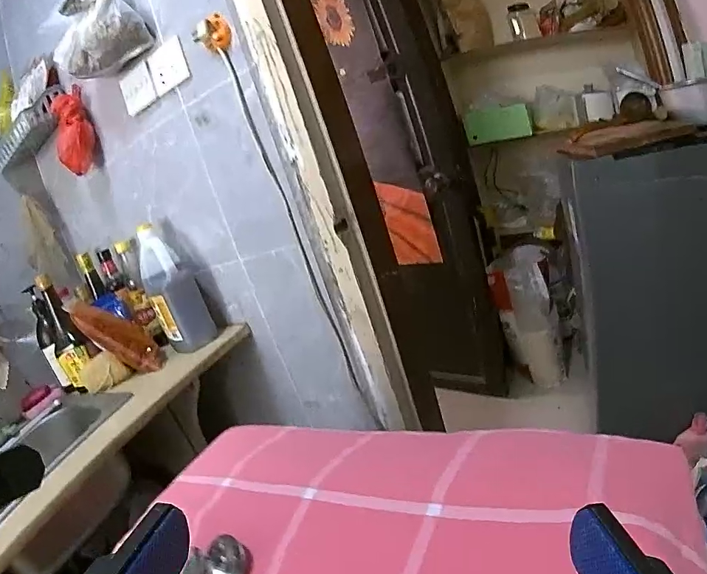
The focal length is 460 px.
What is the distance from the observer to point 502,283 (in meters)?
1.470

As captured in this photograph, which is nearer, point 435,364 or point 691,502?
point 691,502

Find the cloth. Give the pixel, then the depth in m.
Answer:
[446,546], 0.233 m

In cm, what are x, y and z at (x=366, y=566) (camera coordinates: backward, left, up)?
(-24.3, -0.7, -17.2)

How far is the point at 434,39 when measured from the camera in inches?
63.35

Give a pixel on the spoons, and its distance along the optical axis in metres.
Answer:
(226, 564), 0.275 metres

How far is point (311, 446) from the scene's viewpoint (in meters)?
0.389

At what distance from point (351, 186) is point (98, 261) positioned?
657 millimetres

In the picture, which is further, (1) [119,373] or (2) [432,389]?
(2) [432,389]

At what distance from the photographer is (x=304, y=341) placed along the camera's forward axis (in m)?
0.795

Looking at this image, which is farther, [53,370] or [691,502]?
[53,370]

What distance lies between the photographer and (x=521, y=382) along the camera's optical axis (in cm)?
162.0

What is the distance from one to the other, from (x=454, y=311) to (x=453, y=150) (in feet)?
1.778

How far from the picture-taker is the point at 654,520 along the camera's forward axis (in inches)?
7.55

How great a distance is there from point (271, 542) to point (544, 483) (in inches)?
7.78

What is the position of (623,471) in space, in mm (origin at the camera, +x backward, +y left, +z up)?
(-237, -175, -111)

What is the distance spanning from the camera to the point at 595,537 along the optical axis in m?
0.082

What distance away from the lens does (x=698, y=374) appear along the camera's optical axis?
0.820 m

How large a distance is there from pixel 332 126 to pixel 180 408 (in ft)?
1.973
